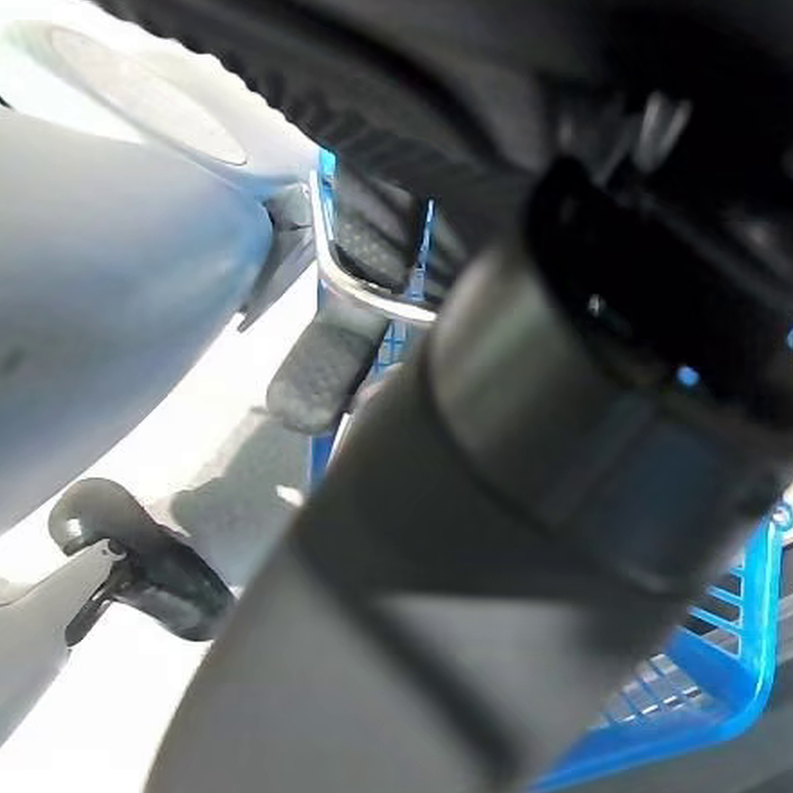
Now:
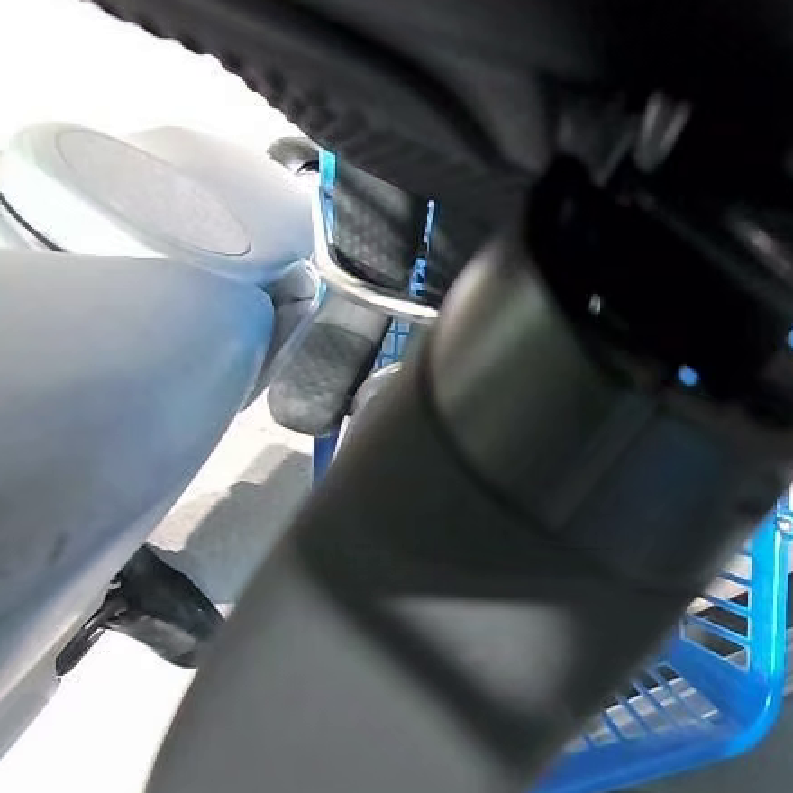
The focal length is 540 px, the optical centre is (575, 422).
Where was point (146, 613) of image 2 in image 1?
[153, 585]
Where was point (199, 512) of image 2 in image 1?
[203, 484]
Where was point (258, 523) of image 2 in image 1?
[261, 493]
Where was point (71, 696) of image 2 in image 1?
[79, 669]
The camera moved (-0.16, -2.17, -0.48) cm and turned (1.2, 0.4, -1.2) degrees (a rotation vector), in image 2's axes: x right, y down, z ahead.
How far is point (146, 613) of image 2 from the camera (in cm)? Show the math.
Same point in image 1: (153, 585)
Lens distortion: small
With the camera's turn undone = (153, 585) rotated by (-1.2, -0.4, 1.2) degrees = (141, 589)
Parallax in y = 589 − 613 = -24 px
Pixels from centre = 589 − 422 = 167 px
Depth = (focal length × move down − pixels from centre × move ahead) ÷ parallax = (540 × (-2.17) − 167 × (-0.48)) ÷ (-24) = (-1171.8 − (-80.16)) ÷ (-24) = -1091.64 ÷ (-24) = 45.5 cm
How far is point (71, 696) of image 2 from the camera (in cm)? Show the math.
Same point in image 1: (79, 669)
Lens distortion: too large to triangulate
Estimated depth ≈ 47.5 cm
